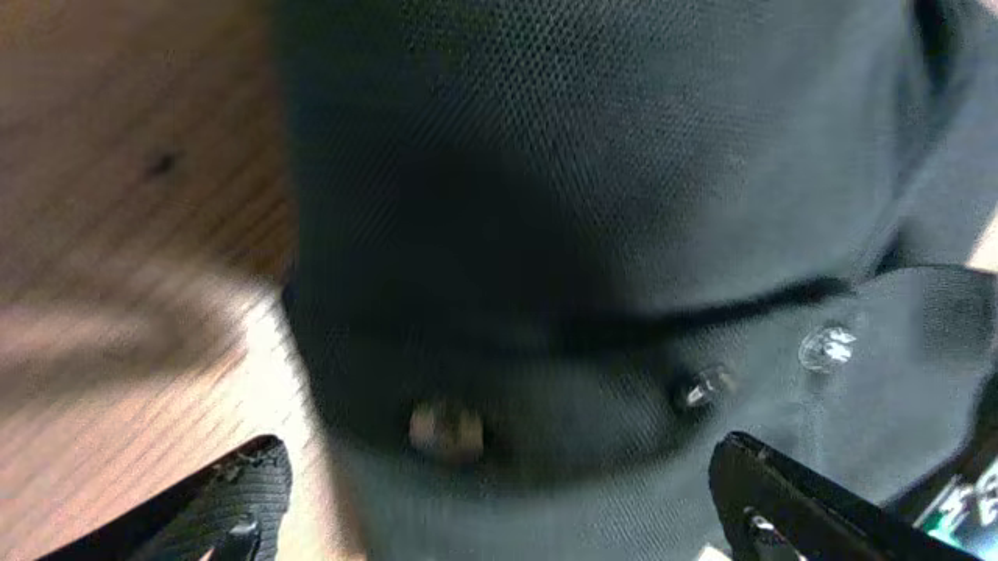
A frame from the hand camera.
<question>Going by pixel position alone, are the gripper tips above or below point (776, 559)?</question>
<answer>Above</answer>
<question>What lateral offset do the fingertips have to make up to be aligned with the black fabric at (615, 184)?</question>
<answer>Right 18 mm</answer>
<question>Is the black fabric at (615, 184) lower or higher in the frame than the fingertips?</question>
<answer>Higher</answer>
